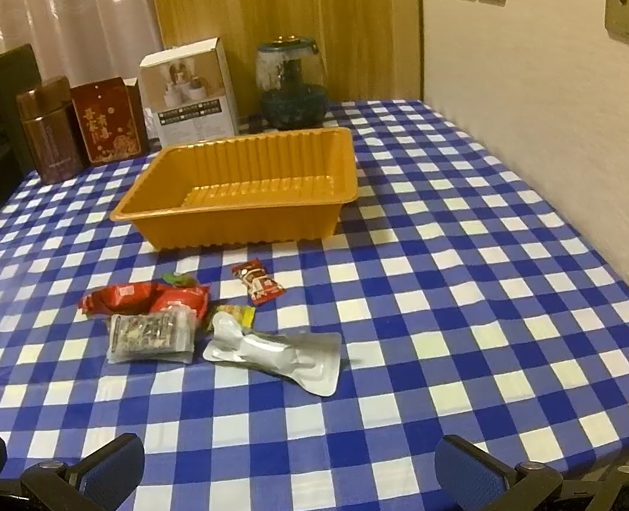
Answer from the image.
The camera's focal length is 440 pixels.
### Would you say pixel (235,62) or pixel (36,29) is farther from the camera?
pixel (36,29)

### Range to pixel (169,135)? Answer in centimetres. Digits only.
73

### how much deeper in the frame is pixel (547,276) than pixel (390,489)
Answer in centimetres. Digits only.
16

